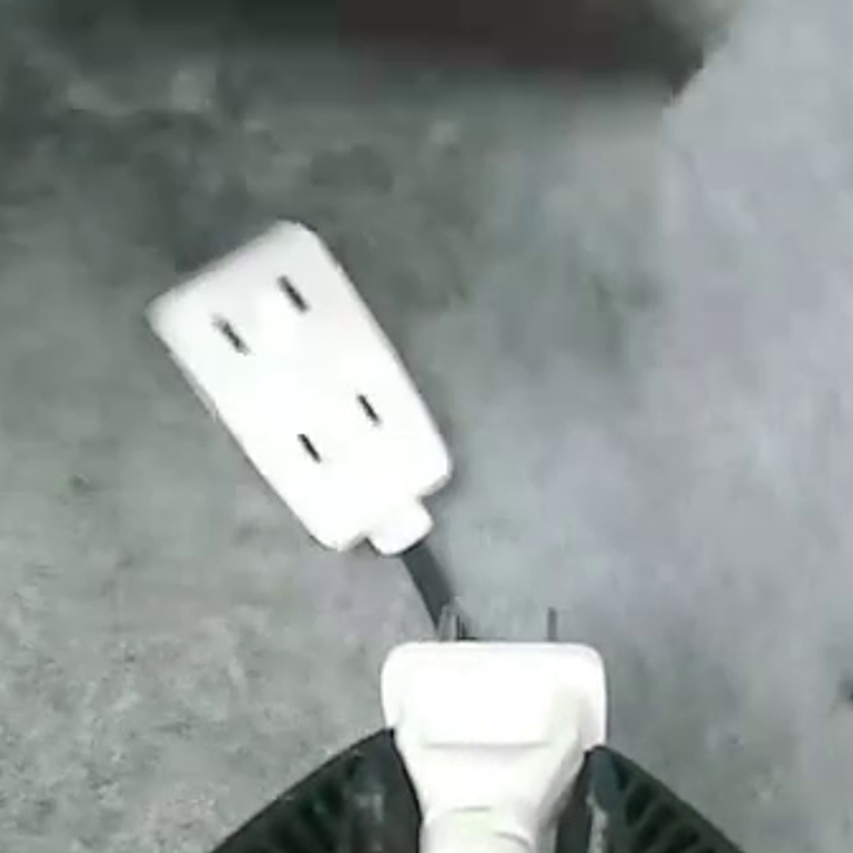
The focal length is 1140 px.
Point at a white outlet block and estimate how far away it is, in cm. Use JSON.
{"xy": [303, 379], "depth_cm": 19.1}
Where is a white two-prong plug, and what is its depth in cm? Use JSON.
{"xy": [491, 712], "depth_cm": 12.1}
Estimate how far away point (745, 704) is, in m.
0.255
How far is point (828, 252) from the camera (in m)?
0.239
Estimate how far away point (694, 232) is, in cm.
22.9
